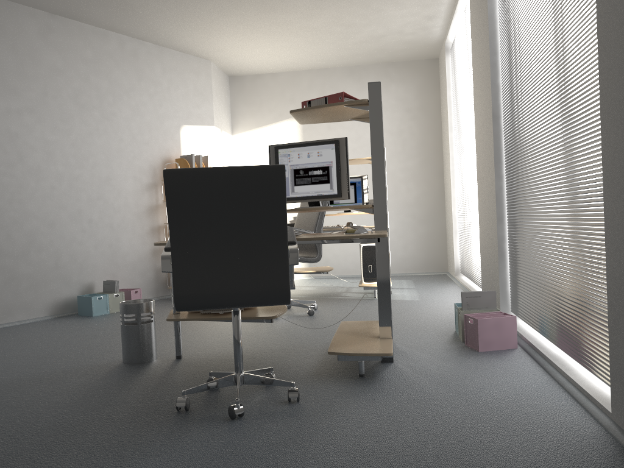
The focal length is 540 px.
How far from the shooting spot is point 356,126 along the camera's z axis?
301 inches

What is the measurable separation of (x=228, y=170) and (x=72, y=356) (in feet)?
7.10

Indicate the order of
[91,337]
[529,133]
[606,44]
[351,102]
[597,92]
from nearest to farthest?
1. [606,44]
2. [597,92]
3. [351,102]
4. [529,133]
5. [91,337]

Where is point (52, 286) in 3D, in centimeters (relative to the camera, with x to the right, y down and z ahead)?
(-253, 51, 526)

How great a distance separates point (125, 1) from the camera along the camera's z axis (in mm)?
5137

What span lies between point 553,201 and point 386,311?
1.05 m

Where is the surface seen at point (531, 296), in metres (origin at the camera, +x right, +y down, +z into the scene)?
(1.35, 0.38, 3.33)

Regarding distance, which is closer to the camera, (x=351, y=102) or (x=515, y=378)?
(x=515, y=378)

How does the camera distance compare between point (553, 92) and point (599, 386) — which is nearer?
point (599, 386)

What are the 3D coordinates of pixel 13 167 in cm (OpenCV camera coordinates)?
(-275, -62, 499)

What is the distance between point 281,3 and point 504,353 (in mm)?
4003

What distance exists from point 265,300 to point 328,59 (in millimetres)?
5656

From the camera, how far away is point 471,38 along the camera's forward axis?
4691 mm

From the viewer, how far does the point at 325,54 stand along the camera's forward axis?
7.06m

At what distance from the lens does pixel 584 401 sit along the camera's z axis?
220 centimetres

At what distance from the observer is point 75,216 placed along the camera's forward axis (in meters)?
5.48

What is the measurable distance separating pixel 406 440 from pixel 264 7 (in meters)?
4.68

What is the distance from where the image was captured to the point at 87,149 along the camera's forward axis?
561 cm

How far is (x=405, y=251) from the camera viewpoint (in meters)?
7.60

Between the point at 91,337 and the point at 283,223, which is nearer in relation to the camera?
the point at 283,223

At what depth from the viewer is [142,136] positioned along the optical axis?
6.17 metres

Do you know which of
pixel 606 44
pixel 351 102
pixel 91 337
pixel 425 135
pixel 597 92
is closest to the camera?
pixel 606 44

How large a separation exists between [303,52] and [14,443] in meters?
5.84
